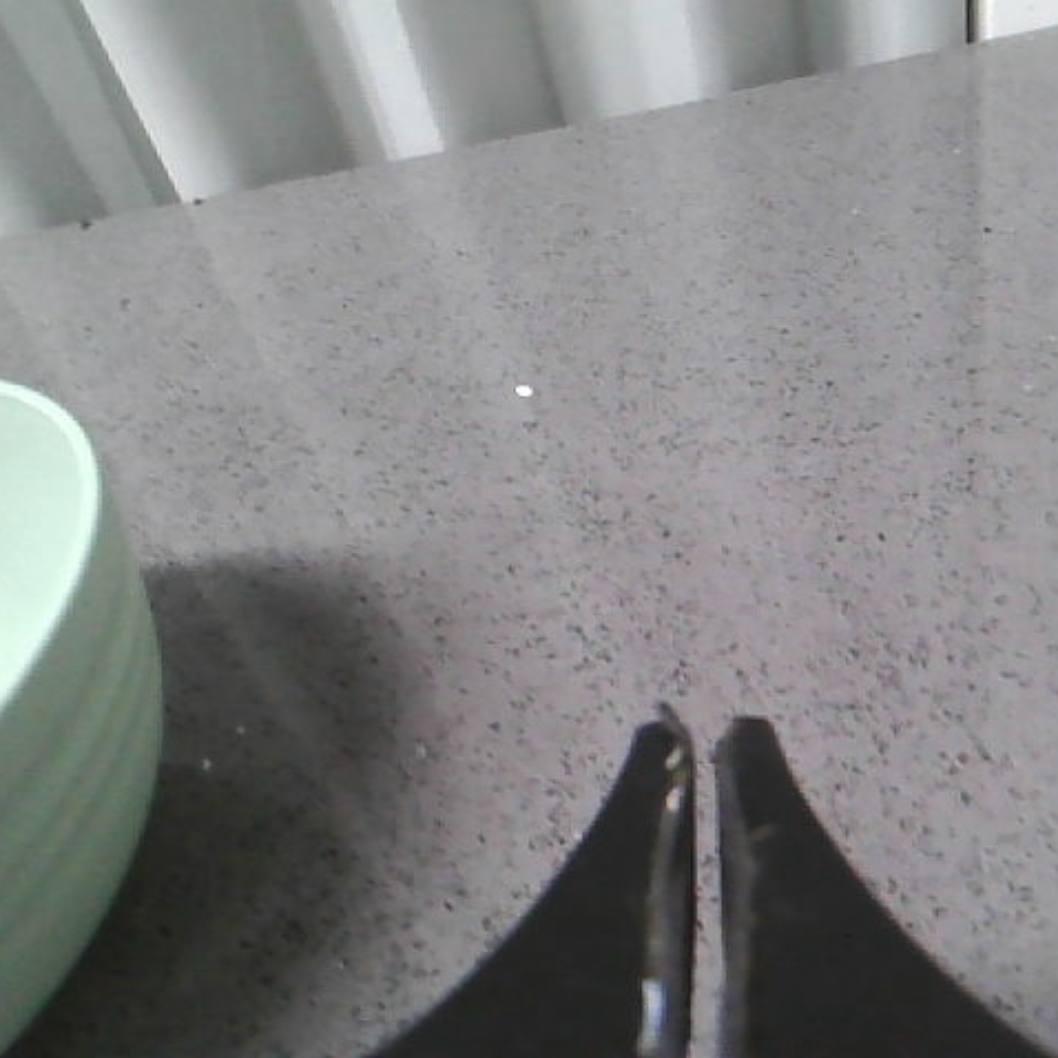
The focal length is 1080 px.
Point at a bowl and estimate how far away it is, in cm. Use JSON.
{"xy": [67, 680], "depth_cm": 19.4}
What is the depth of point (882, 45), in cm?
57.8
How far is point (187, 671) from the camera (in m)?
0.316
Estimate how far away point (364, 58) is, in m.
0.574
